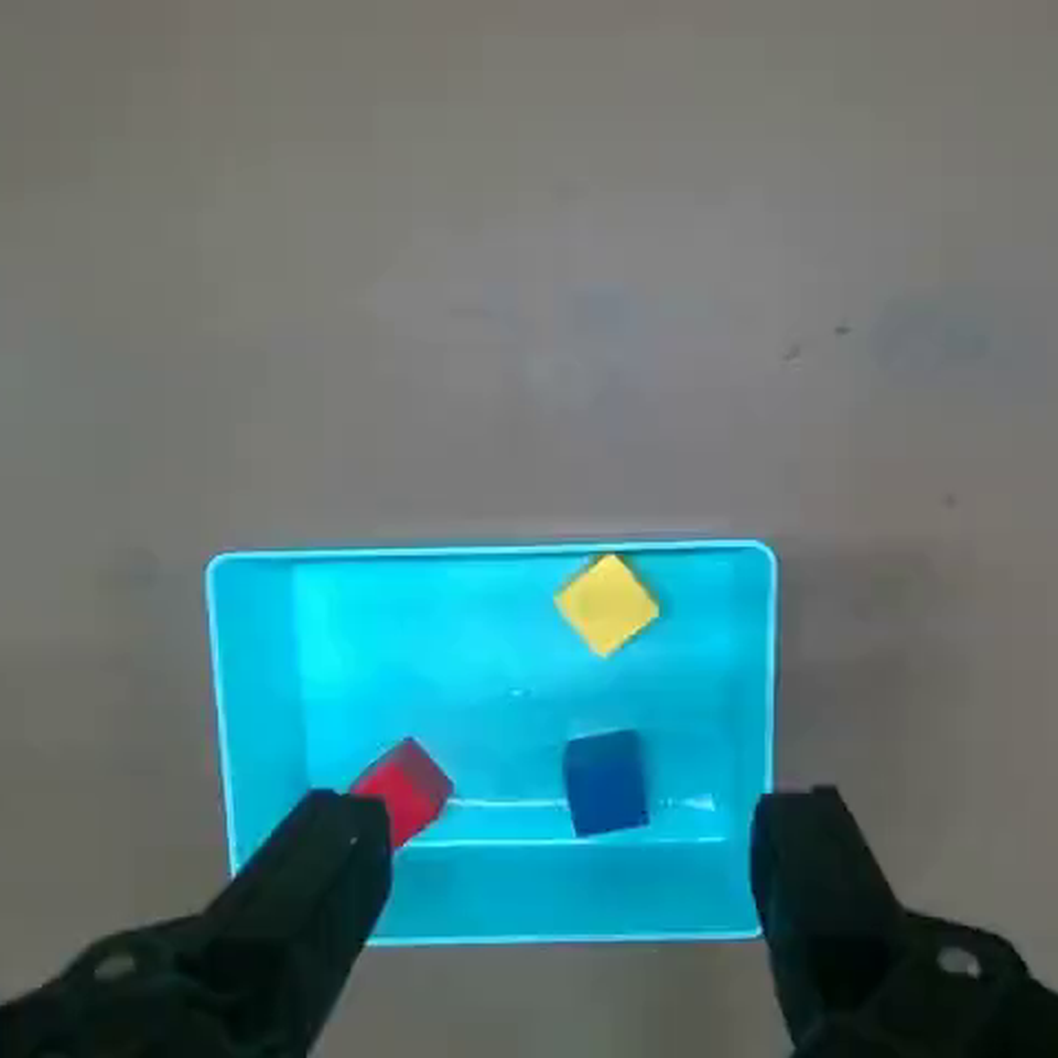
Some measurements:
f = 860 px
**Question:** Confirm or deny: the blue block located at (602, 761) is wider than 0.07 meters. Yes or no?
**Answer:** no

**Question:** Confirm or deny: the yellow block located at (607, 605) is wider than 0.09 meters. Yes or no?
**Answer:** no

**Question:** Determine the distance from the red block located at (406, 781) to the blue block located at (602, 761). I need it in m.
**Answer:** approx. 0.126 meters

